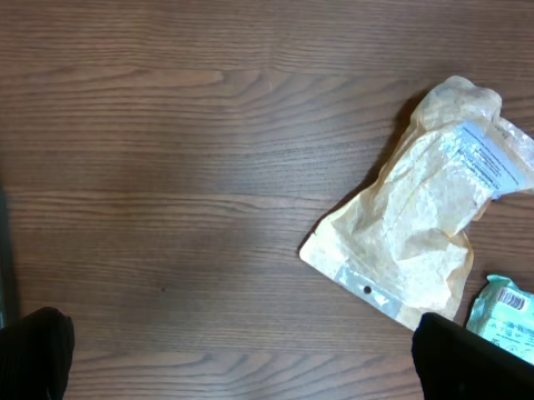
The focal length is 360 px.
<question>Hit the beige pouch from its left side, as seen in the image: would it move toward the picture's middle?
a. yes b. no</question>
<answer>b</answer>
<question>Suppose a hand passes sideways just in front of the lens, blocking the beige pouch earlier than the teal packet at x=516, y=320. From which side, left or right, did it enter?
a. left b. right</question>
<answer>a</answer>
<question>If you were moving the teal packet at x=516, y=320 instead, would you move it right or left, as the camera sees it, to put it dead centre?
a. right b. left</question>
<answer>b</answer>
